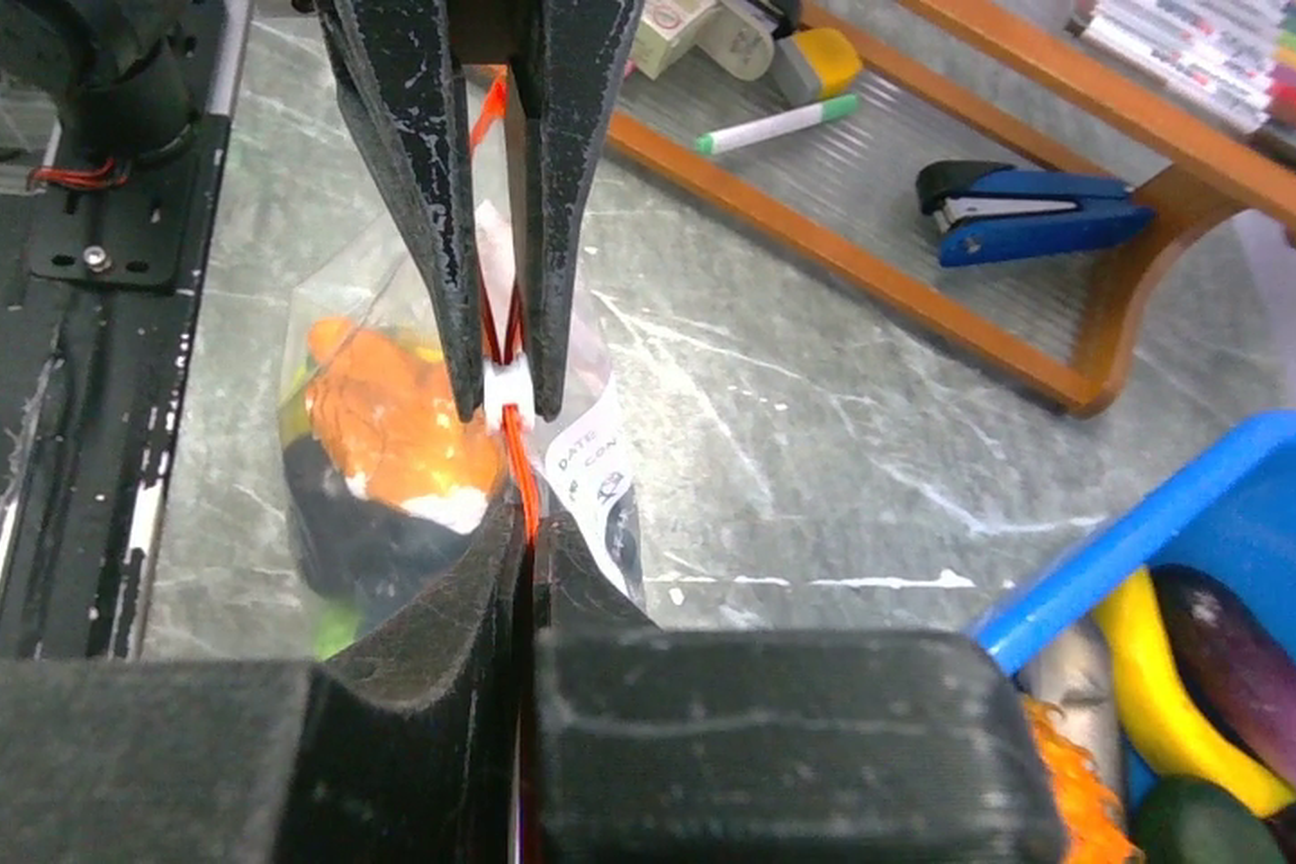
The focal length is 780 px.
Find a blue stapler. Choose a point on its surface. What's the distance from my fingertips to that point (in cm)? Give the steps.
Where the fingertips would meet: pixel (536, 526), depth ~ 14.9 cm
Blue stapler: pixel (1010, 215), depth ~ 48.0 cm
Forward = object depth - fingertip depth = 48.0 - 14.9 = 33.1 cm
Right of the fingertips ~ 28.1 cm
Down from the fingertips ~ -15.1 cm
Distance = sqrt(forward**2 + right**2 + down**2) = sqrt(33.1**2 + 28.1**2 + (-15.1)**2) = 46.0 cm
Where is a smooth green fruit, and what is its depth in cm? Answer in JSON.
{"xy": [1196, 827], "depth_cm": 36.6}
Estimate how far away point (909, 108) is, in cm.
53.2
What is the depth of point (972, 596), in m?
0.437
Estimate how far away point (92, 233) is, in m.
0.400
